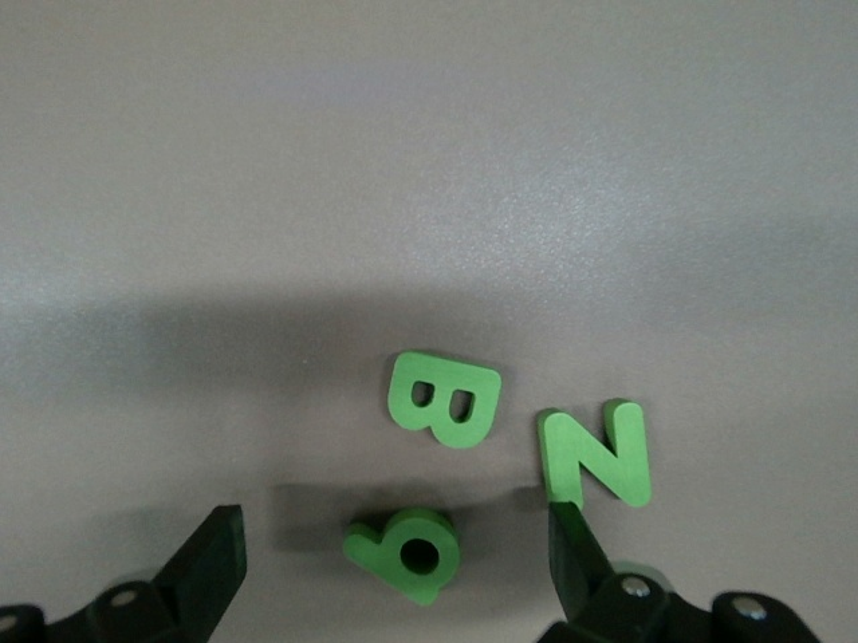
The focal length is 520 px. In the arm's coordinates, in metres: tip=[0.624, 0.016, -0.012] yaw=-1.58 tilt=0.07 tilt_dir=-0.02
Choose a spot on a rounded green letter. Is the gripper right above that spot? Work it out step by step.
Rounded green letter: pixel (405, 552)
Where the gripper would land: (397, 512)
Offset right in the picture: about 0.002 m
Offset up in the picture: about -0.010 m
Picture right, in the arm's axes = (cos(yaw), sin(yaw)) = (cos(-1.58), sin(-1.58)) = (-0.009, -1.000)
Picture up, in the arm's axes = (-sin(yaw), cos(yaw)) = (1.000, -0.009)
Move = offset right * picture right + offset up * picture up = 0.002 * (-0.009, -1.000) + (-0.010) * (1.000, -0.009) = (-0.010, -0.002) m
Target = tip + move = (0.624, 0.016) + (-0.010, -0.002) = (0.614, 0.014) m
Distance to move = sqrt((-0.010)^2 + (-0.002)^2) = 0.010 m
Lined up (within 0.02 m)? 0.010 < 0.02, so yes
